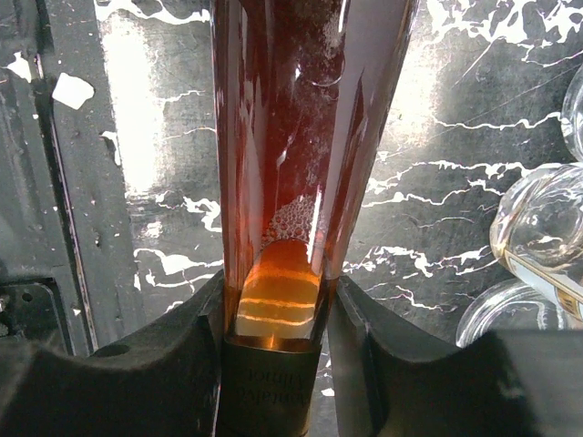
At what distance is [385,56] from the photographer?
0.113 m

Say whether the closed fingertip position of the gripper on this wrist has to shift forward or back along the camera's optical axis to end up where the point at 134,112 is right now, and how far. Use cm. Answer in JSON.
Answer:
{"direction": "forward", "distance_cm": 7.4}

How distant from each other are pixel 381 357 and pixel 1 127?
244mm

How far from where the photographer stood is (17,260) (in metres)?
0.243

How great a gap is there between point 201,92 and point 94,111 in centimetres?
6.4

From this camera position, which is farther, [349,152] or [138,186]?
[138,186]

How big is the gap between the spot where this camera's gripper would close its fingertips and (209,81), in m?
0.131

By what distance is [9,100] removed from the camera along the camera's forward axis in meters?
0.213

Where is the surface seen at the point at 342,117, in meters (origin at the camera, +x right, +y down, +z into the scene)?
(0.014, -0.028, 0.110)

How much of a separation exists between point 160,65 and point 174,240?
106mm

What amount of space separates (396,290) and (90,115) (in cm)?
23.8

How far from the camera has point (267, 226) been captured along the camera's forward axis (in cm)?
11.3

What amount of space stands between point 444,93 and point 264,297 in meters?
0.199

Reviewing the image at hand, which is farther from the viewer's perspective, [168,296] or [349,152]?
[168,296]

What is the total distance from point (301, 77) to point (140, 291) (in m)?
0.209

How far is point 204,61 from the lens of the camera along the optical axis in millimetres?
220

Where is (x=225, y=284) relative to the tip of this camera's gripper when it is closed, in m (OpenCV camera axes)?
(-0.016, -0.001, -0.030)

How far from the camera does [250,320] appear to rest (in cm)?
11.4

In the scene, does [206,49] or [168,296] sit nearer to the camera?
[206,49]

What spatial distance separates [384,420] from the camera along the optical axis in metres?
0.062

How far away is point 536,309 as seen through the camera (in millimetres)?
323

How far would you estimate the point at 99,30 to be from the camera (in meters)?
0.207

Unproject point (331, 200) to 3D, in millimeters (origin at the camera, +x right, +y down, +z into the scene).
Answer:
(11, -5, 114)

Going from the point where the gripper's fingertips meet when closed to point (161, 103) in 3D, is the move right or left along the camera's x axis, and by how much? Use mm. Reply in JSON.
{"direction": "left", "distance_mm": 70}

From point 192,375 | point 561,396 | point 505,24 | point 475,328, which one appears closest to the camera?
point 561,396

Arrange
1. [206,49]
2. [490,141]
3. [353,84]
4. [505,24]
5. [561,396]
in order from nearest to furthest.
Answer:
[561,396]
[353,84]
[206,49]
[505,24]
[490,141]

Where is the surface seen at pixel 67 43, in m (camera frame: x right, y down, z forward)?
(-0.122, -0.096, 0.213)
